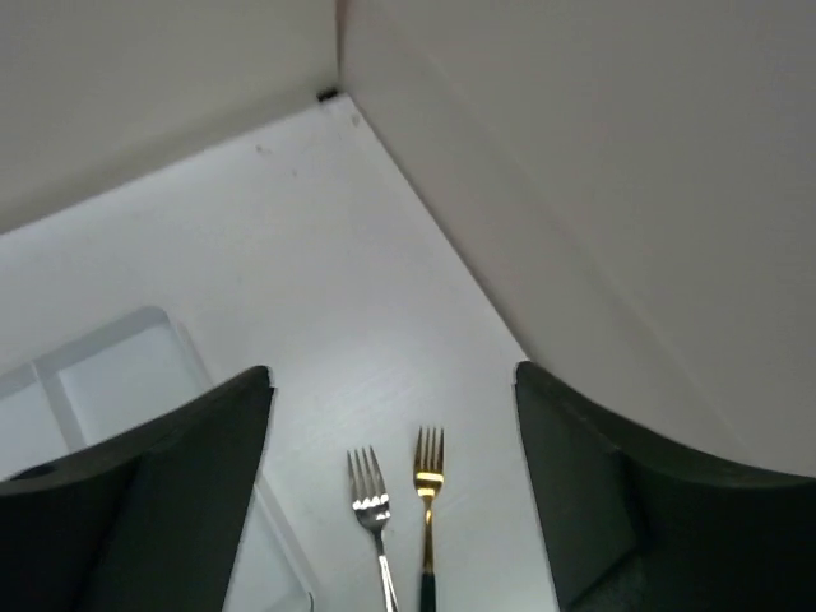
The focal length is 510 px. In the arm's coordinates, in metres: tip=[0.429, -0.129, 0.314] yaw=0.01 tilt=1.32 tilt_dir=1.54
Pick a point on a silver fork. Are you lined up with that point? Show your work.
Silver fork: at (370, 497)
Going straight down, the gripper lands at: (358, 483)
Error right in the image ≈ 0.010 m
Error up in the image ≈ -0.011 m
Image right, in the arm's axes = (cos(yaw), sin(yaw)) = (cos(0.01), sin(0.01)) = (1.000, 0.010)
Image up, in the arm's axes = (-sin(yaw), cos(yaw)) = (-0.010, 1.000)
Move = error right × image right + error up × image up = 0.010 × (1.000, 0.010) + (-0.011) × (-0.010, 1.000) = (0.010, -0.011) m
Target = tip + move = (0.429, -0.129) + (0.010, -0.011) = (0.439, -0.140) m
Distance to move = √(0.010² + (-0.011)²) = 0.015 m
Lined up (within 0.02 m)? 0.015 < 0.02, so yes
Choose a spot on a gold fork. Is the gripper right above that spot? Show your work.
Gold fork: at (429, 458)
Going straight down, the gripper lands at: (358, 483)
Error right in the image ≈ 0.057 m
Error up in the image ≈ 0.020 m
Image right, in the arm's axes = (cos(yaw), sin(yaw)) = (cos(0.01), sin(0.01)) = (1.000, 0.010)
Image up, in the arm's axes = (-sin(yaw), cos(yaw)) = (-0.010, 1.000)
Move = error right × image right + error up × image up = 0.057 × (1.000, 0.010) + 0.020 × (-0.010, 1.000) = (0.057, 0.021) m
Target = tip + move = (0.429, -0.129) + (0.057, 0.021) = (0.486, -0.108) m
Distance to move = √(0.057² + 0.021²) = 0.061 m
Lined up (within 0.02 m)? 0.061 ≥ 0.02, so no
